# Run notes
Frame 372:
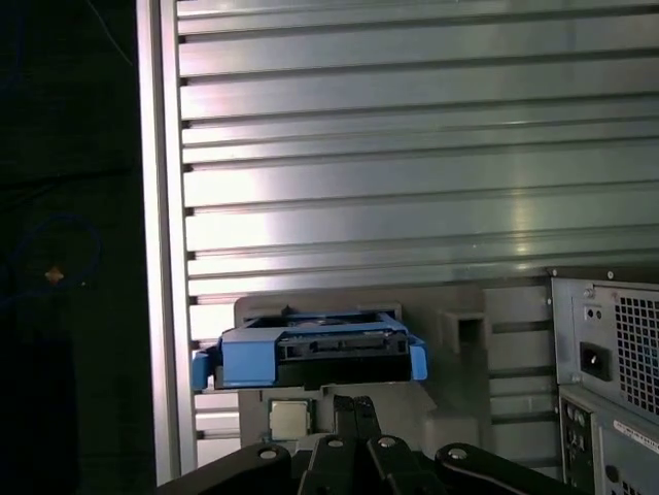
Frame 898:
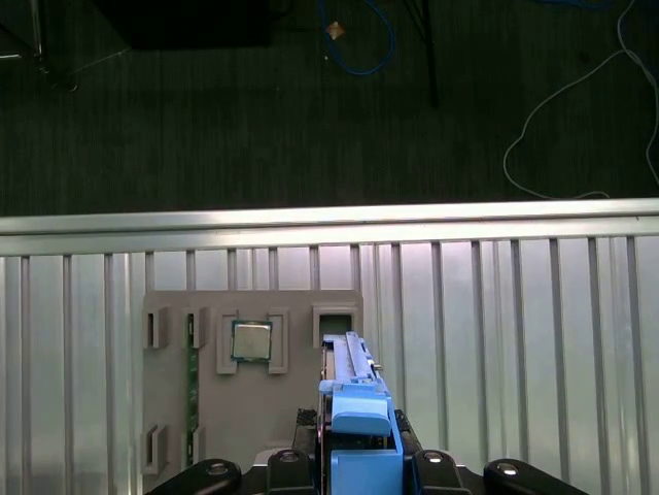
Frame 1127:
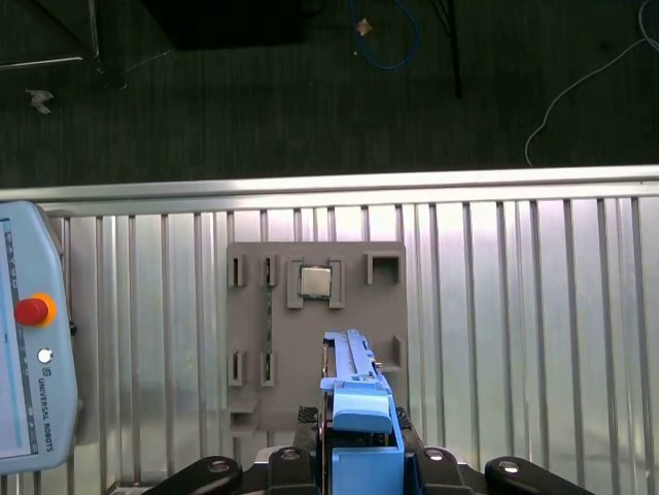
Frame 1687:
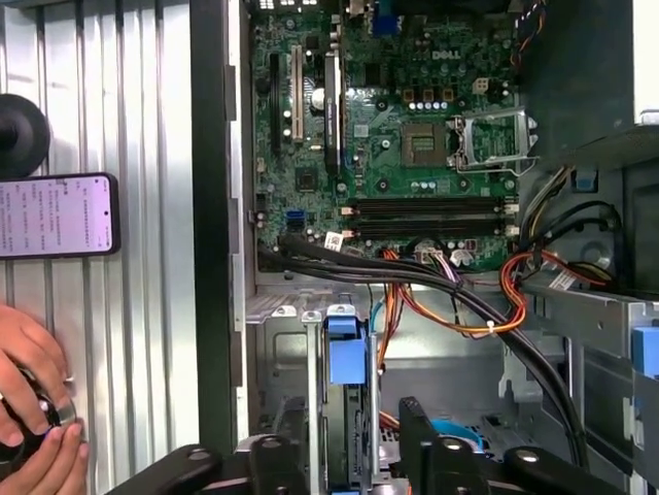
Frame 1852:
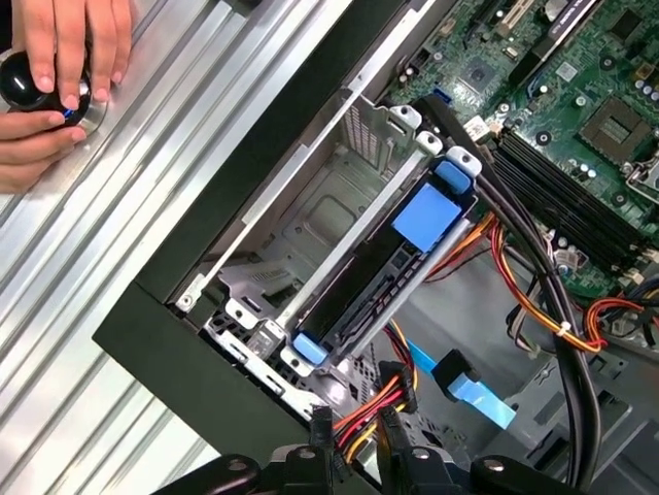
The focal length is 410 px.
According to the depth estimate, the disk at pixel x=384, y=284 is 20 centimeters from the camera.
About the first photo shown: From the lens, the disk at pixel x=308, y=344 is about 21 centimeters away.
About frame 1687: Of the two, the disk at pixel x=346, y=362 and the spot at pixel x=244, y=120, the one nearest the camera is the disk at pixel x=346, y=362.
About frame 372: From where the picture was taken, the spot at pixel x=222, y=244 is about 36 centimeters away.
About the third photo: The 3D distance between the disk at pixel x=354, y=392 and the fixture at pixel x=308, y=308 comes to 33 centimeters.
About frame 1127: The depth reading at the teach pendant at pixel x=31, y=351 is 44 centimeters.
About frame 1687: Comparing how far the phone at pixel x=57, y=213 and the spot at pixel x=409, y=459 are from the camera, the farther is the phone at pixel x=57, y=213.
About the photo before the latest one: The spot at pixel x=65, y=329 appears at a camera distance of 40 centimeters.
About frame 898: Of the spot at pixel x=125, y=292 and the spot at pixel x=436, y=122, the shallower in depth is the spot at pixel x=125, y=292.
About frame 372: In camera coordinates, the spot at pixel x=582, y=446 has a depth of 31 centimeters.
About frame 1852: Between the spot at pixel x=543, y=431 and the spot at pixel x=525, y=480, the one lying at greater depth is the spot at pixel x=543, y=431.
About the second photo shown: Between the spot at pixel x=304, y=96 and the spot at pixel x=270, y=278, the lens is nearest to the spot at pixel x=270, y=278.
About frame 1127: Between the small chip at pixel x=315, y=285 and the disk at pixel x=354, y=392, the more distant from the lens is the small chip.
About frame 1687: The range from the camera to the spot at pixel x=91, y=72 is 40 centimeters.
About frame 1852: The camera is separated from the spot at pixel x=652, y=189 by 30 centimeters.
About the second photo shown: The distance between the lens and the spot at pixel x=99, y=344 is 38 centimeters.
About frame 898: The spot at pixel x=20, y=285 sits 38 centimeters from the camera.
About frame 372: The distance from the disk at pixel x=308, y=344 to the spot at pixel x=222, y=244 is 19 centimeters.
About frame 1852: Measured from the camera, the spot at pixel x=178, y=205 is 36 centimeters away.
